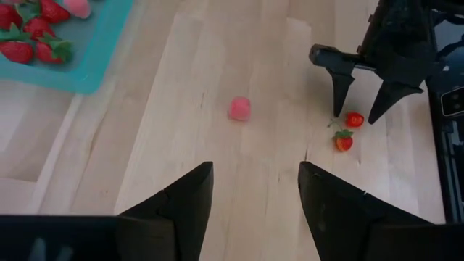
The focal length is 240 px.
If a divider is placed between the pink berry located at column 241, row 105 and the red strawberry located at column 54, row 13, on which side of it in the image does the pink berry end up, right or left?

right

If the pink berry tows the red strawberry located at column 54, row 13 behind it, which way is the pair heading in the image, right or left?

right

